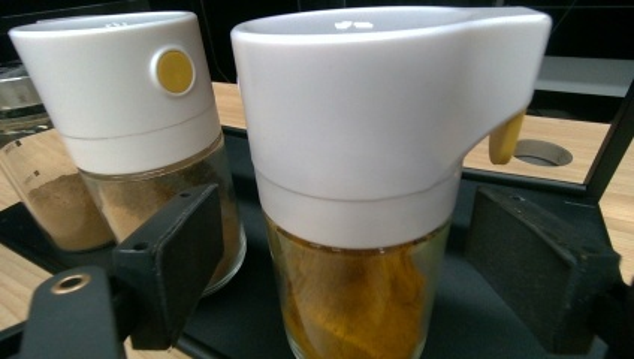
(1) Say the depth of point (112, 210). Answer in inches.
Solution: Close to 4.9 in.
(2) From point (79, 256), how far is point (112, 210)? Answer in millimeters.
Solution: Looks like 98 mm.
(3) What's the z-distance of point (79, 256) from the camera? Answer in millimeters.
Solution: The depth is 192 mm.
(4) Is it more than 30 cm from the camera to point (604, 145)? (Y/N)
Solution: N.
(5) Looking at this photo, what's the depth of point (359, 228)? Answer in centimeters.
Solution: That's 7.8 cm.
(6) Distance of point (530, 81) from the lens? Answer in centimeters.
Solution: It's roughly 6.8 cm from the lens.
